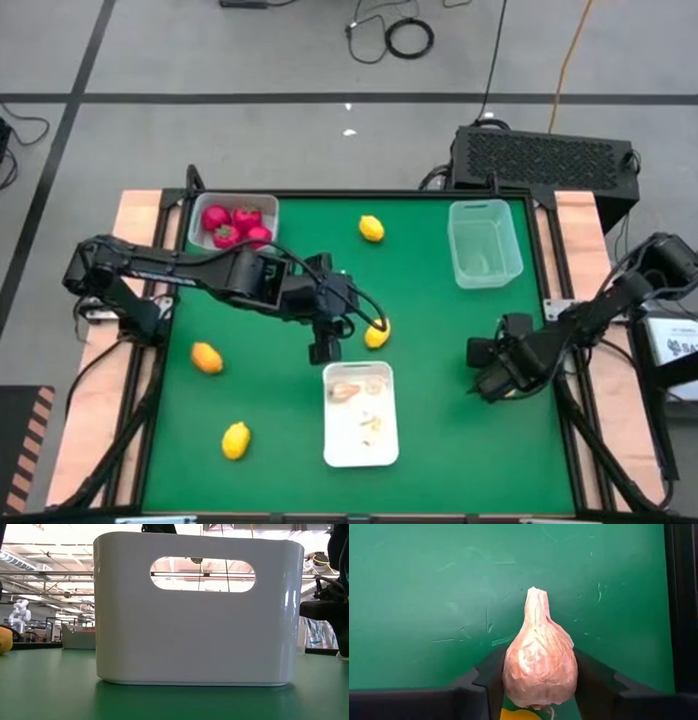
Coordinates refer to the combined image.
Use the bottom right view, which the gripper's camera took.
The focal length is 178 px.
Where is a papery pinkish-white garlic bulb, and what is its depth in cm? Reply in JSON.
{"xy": [539, 660], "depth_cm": 8.4}
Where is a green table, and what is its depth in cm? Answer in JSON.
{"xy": [415, 589], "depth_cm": 11.9}
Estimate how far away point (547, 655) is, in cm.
8.6
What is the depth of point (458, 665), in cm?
12.1
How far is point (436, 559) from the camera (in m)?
0.118
